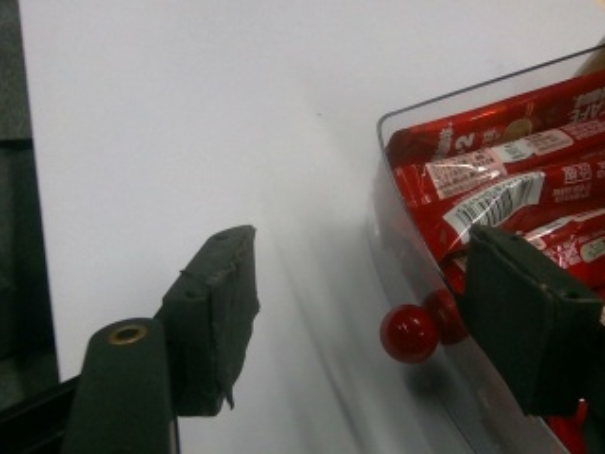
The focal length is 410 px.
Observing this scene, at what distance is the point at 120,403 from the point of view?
2.08 inches

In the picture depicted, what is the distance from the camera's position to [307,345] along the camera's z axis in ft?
0.48

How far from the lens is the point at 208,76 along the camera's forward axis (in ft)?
0.72

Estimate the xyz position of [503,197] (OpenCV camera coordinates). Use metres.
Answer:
(0.052, -0.008, 0.103)

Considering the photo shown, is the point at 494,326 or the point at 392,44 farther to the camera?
the point at 392,44

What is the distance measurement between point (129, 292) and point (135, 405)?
10.3 centimetres

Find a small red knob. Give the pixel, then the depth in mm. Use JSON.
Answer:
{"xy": [409, 333], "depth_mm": 102}

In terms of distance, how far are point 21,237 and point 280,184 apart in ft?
0.65

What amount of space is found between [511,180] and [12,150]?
35.3cm

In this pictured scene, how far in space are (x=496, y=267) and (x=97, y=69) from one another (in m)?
0.21

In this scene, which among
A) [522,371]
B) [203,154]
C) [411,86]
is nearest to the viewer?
[522,371]

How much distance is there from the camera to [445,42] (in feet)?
0.95

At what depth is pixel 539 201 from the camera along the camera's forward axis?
4.40 inches

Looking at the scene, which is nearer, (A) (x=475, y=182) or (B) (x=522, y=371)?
(B) (x=522, y=371)

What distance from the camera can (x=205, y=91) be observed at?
0.698 feet

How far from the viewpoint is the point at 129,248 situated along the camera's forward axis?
0.512 ft

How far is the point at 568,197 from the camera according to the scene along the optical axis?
12.4 cm

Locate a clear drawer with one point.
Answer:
(490, 87)

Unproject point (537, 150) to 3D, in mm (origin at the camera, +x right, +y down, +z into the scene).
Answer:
(78, -25, 132)
